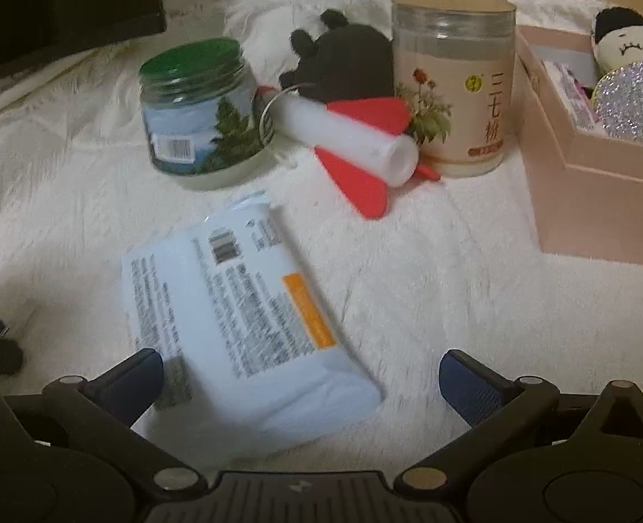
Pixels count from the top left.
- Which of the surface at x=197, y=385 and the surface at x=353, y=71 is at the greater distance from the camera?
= surface at x=353, y=71
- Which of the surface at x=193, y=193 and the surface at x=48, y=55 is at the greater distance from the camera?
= surface at x=48, y=55
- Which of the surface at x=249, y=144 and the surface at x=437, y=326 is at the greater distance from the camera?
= surface at x=249, y=144
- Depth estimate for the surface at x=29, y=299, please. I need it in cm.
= 20.4
